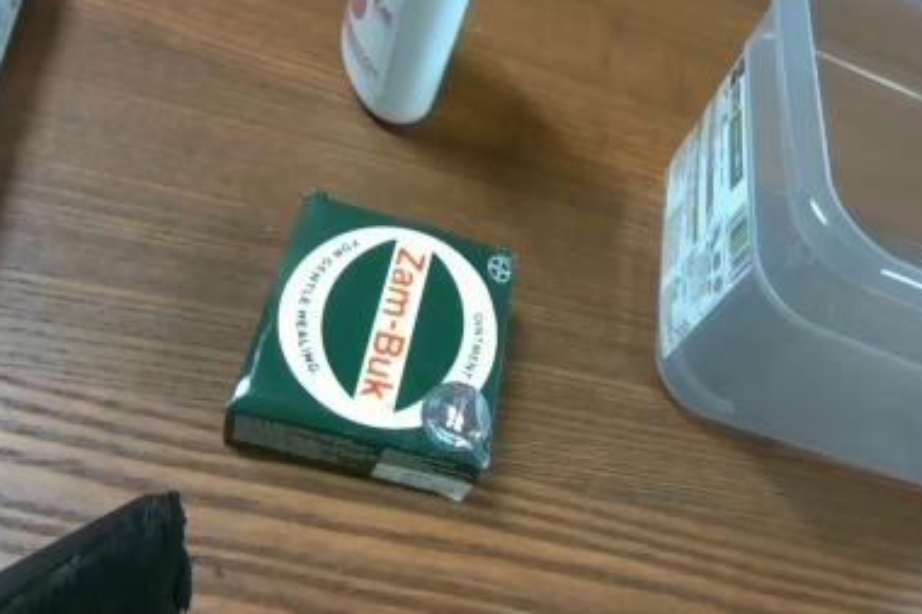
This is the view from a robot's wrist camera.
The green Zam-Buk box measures 6.0 centimetres across.
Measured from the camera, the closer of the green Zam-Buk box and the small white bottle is the green Zam-Buk box.
